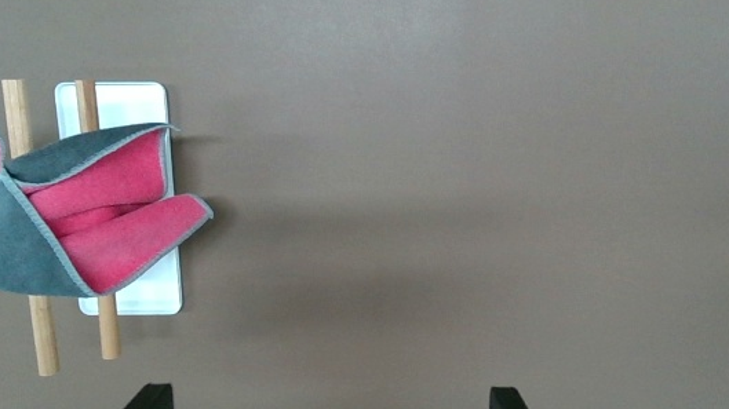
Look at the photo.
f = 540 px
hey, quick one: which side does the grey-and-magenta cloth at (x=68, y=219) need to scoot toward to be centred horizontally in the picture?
right
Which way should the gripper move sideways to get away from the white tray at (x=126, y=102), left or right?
right
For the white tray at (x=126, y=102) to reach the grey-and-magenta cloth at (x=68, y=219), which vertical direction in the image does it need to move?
down
